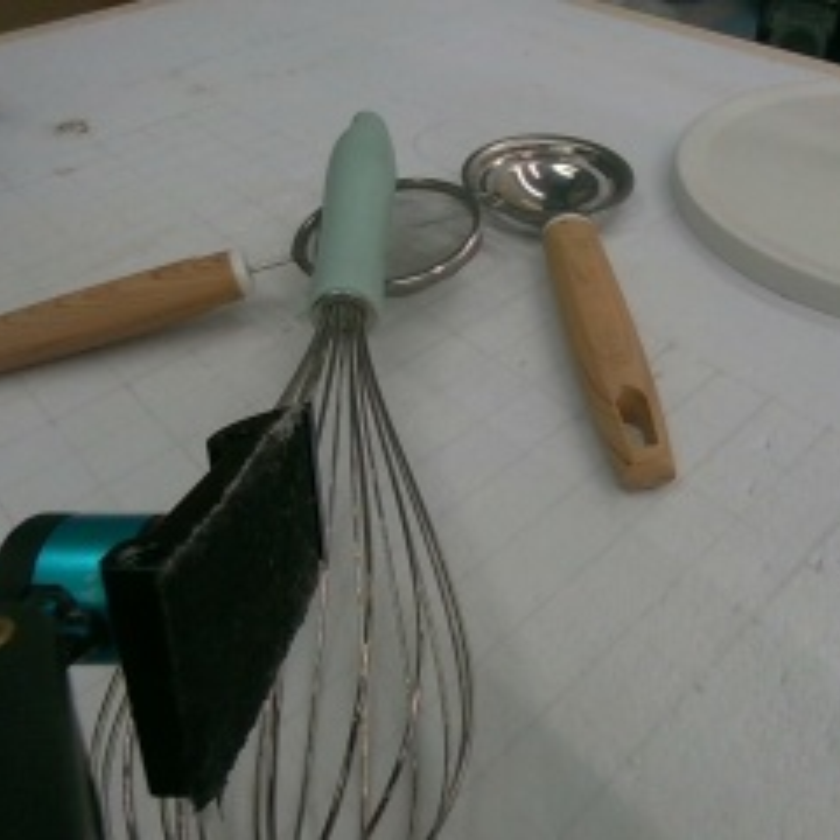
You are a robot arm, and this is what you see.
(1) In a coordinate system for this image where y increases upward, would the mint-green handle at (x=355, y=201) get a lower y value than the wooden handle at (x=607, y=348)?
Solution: no
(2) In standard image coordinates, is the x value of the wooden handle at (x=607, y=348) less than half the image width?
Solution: no
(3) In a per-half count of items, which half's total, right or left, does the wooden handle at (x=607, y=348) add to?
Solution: right
